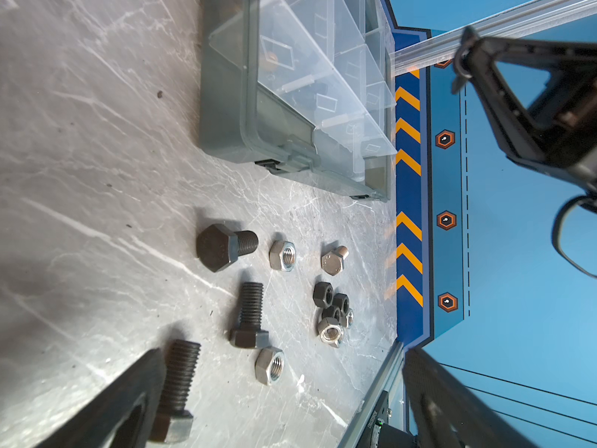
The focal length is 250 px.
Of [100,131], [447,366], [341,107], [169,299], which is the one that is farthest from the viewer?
[447,366]

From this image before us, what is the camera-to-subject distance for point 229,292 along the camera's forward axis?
0.570 ft

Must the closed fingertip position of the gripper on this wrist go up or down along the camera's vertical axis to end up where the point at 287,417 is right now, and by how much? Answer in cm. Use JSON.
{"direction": "down", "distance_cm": 12.0}

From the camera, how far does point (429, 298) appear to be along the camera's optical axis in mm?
689

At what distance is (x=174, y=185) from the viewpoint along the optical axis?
0.453ft

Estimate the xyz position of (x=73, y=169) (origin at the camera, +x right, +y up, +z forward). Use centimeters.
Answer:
(-9.4, 2.1, 9.9)

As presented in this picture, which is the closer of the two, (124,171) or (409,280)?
(124,171)

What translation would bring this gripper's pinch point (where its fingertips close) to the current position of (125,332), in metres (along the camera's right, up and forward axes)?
(-0.078, 0.000, 0.023)

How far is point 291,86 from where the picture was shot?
19.5 centimetres

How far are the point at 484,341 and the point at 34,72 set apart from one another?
2.731ft

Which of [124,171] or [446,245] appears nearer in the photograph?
[124,171]

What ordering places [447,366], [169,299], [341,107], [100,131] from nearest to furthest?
[100,131], [169,299], [341,107], [447,366]

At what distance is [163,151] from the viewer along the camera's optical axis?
0.13 meters

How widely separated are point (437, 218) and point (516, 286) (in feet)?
0.70

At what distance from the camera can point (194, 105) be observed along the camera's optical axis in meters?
0.15

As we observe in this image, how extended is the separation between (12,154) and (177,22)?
0.11 meters

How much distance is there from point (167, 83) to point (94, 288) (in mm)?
104

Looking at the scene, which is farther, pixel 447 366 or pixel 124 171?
pixel 447 366

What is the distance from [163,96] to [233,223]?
8.2 centimetres

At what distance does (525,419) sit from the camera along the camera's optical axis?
59.5cm

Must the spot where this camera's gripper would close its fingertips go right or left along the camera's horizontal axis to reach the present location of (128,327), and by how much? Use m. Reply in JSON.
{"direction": "left", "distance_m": 0.077}

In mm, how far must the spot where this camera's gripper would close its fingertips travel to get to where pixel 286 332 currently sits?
146

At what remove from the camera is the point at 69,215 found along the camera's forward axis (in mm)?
99

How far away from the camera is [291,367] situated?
0.24m

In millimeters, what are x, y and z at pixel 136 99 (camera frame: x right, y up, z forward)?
(-81, 58, 120)

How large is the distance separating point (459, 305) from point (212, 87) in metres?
0.73

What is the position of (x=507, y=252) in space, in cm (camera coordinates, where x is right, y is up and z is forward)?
(48.3, -6.0, 61.1)
